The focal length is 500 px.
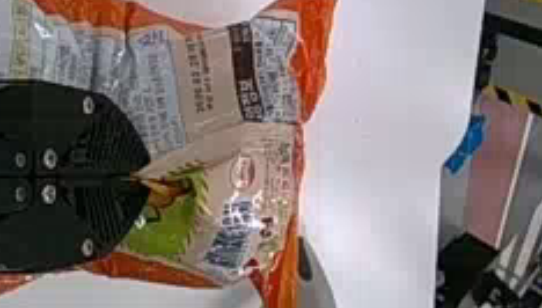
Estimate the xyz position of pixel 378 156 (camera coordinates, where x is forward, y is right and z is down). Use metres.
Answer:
(0.551, 0.120, 0.003)

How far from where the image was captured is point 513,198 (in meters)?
4.439

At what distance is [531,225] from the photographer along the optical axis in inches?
230.32

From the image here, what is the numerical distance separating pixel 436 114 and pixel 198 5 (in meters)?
0.391

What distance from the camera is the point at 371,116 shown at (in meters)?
0.496

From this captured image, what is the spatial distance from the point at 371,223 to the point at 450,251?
3.187 meters

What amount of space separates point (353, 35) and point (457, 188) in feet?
9.644

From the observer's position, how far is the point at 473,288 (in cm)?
339.9

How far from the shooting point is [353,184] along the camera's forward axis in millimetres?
540

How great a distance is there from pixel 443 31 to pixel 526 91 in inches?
88.95

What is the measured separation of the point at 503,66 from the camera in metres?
2.494

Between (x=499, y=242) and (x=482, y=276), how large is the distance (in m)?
1.622

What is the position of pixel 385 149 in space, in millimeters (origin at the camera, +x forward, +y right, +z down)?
(554, 128, -5)

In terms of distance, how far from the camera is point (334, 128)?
461 millimetres

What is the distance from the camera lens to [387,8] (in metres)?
0.428

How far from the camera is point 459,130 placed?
68.2 centimetres

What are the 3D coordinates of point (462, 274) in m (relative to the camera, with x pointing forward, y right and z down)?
(3.397, 1.339, 0.845)
